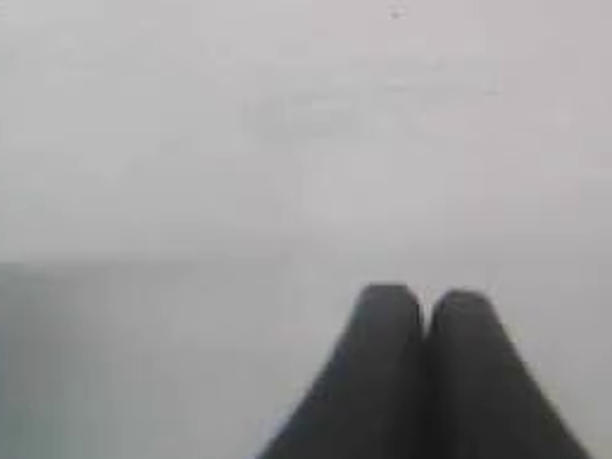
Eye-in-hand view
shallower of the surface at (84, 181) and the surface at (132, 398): surface at (132, 398)
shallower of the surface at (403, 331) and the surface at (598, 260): surface at (403, 331)
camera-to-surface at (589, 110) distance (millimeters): 455
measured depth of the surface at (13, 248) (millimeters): 436
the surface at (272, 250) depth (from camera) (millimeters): 418
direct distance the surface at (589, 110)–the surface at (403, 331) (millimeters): 369
